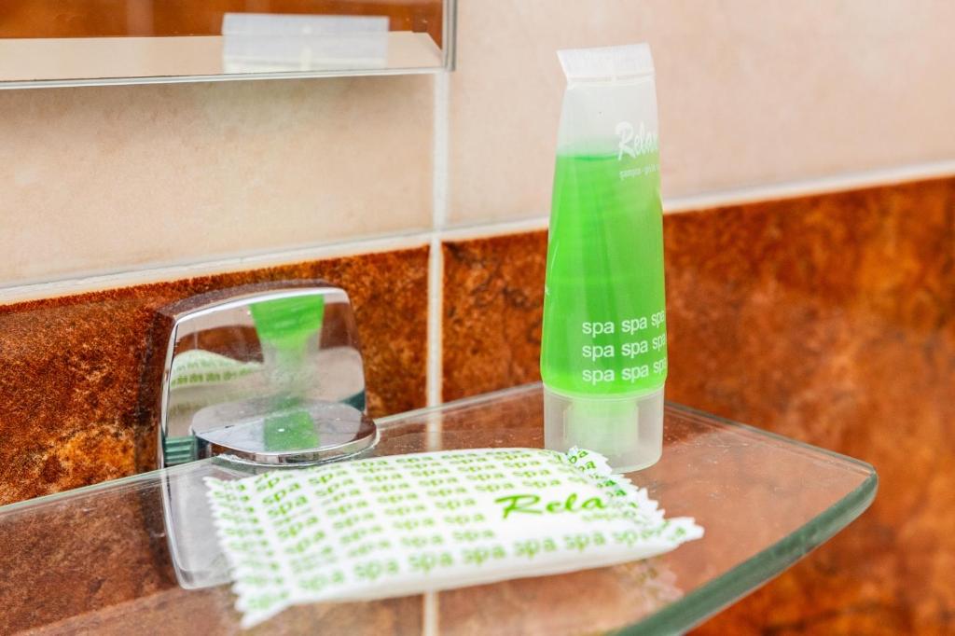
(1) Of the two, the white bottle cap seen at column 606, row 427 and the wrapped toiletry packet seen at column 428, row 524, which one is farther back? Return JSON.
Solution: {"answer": "white bottle cap"}
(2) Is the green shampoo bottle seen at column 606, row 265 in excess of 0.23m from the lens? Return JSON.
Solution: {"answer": true}
